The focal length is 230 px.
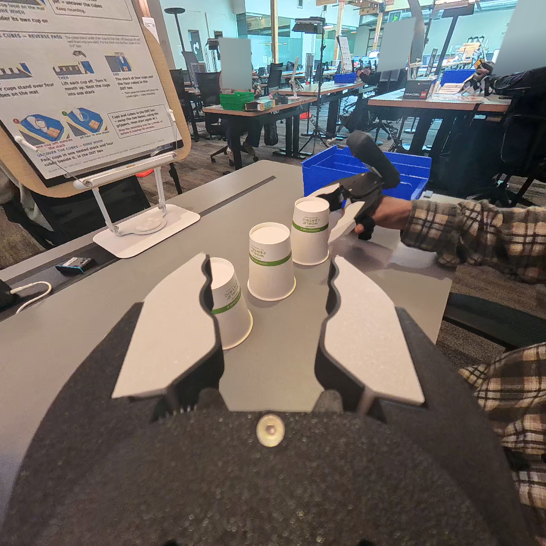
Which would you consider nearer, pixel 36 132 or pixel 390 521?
pixel 390 521

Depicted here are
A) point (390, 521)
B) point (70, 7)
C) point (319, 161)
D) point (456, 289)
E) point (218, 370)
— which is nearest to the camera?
point (390, 521)

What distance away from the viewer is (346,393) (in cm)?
6.8

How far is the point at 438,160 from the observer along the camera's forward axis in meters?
2.10

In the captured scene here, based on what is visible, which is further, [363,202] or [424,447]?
[363,202]

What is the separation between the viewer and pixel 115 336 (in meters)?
0.07

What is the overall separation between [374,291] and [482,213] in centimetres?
42.2

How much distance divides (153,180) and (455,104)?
304.7 centimetres

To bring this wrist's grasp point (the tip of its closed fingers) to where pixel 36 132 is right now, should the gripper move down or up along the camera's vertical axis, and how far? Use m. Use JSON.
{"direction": "up", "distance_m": 0.209}

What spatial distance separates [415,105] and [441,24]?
14.892 feet

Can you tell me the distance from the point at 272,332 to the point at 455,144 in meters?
2.29

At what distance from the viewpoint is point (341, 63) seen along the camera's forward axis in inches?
146.70

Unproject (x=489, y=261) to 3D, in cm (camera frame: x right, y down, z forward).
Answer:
(36.3, -1.9, 38.4)

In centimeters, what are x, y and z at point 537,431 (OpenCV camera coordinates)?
(27.3, 16.4, 23.6)

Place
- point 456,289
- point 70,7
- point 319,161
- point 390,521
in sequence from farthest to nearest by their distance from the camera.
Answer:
1. point 456,289
2. point 319,161
3. point 70,7
4. point 390,521

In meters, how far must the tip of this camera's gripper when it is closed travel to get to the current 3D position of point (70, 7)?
0.55

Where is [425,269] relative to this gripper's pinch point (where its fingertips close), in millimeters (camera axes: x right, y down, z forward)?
(294, 2, 297)

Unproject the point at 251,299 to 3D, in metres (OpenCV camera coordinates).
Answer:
(-0.038, 0.046, 0.400)

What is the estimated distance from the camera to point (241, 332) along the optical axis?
333mm

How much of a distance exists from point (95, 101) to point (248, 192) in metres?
0.41

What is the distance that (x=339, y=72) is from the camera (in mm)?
4218

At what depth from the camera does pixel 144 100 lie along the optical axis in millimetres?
461

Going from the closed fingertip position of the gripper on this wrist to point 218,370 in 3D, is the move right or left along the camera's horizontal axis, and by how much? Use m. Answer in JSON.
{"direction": "left", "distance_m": 0.017}

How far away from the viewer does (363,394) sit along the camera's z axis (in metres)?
0.06

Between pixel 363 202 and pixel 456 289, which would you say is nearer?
pixel 363 202

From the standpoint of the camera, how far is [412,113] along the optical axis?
1.51 metres

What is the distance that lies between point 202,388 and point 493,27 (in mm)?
6664
